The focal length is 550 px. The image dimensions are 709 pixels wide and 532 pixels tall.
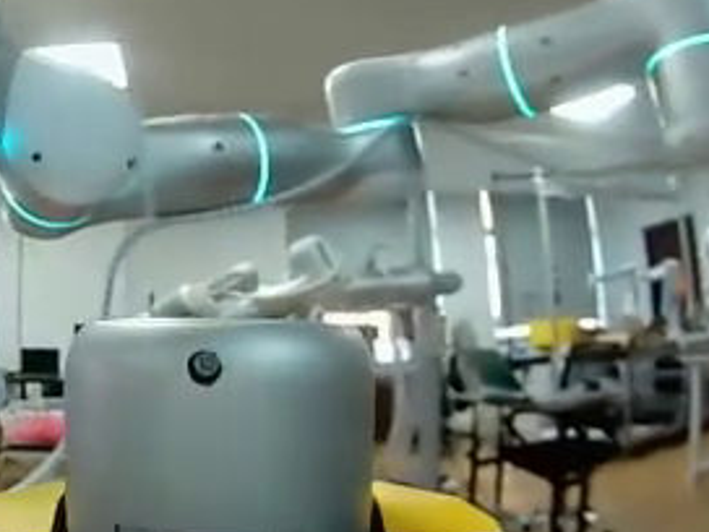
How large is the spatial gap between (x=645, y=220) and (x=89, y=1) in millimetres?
5471

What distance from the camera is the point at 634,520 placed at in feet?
7.415

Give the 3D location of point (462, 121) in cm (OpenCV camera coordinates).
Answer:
(12.8, -16.2, 61.1)

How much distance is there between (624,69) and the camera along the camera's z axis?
1.531ft

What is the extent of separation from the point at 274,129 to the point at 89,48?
2735 millimetres

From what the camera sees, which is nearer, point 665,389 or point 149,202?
point 149,202

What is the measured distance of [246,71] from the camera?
323.9 centimetres

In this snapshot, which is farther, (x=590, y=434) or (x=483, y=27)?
(x=483, y=27)

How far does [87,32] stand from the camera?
2.497m

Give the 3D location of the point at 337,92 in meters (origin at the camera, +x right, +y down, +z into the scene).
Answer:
(-0.015, -0.203, 0.630)

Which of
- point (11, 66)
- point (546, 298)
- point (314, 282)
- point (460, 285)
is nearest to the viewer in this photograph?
point (11, 66)

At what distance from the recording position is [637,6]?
1.402ft

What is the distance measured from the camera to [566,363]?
2800 mm

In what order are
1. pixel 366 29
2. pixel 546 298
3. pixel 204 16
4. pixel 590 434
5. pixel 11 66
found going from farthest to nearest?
pixel 546 298 > pixel 366 29 > pixel 204 16 > pixel 590 434 > pixel 11 66

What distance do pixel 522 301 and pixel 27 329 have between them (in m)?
4.863

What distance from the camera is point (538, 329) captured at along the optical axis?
482.5 centimetres

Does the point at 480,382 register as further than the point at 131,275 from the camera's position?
No

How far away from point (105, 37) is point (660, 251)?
5544 millimetres

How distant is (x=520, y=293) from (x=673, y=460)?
105.92 inches

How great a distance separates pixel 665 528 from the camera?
2.075 meters

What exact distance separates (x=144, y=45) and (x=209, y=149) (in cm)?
272.2

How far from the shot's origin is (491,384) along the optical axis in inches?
93.34

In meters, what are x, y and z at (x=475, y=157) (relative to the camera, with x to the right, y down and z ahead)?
(1.118, -0.952, 4.854)
